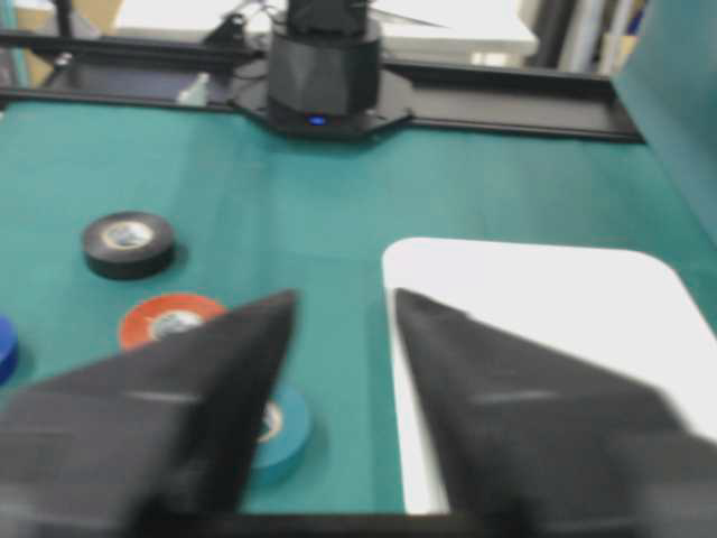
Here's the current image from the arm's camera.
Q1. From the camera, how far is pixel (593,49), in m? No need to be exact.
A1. 3.44 m

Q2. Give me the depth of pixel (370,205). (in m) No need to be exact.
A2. 0.66 m

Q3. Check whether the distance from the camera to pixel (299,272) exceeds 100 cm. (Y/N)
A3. N

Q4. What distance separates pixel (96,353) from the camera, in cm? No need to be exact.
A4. 48 cm

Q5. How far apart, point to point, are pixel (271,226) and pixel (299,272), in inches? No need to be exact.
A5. 3 in

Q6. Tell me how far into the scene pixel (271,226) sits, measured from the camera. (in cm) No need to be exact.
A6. 62 cm

